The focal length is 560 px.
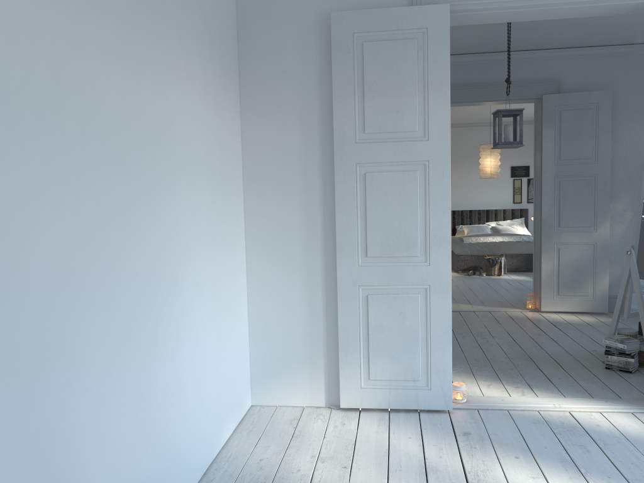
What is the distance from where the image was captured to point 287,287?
3432 millimetres

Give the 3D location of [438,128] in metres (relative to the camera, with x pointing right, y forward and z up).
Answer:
(0.66, 3.16, 0.70)

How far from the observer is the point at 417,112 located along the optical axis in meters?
3.18

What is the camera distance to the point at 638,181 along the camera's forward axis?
595 cm

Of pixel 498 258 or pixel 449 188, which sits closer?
pixel 449 188

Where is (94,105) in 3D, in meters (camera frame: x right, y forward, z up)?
(-0.70, 1.71, 0.45)

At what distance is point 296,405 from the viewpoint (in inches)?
137

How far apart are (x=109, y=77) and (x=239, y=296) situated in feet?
5.64

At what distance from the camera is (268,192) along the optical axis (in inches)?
134

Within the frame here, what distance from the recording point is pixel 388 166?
10.6 feet

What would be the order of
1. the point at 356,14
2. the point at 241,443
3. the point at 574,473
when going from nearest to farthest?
1. the point at 574,473
2. the point at 241,443
3. the point at 356,14

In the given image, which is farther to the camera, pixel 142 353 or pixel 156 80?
pixel 156 80

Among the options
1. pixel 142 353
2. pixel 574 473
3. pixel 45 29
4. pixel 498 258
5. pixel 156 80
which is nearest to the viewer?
pixel 45 29

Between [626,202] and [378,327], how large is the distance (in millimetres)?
4085

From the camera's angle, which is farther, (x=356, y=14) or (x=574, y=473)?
(x=356, y=14)

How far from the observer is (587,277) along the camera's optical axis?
5.97 meters

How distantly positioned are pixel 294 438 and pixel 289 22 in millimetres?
2378

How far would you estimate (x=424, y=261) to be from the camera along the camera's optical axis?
3.25 m

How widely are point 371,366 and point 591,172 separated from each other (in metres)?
3.89

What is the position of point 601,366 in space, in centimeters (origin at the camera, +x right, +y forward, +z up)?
(207, 412, -85)

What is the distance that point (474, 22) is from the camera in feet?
11.0

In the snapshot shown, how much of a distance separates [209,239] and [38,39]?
1.43 metres

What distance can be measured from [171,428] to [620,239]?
544 cm
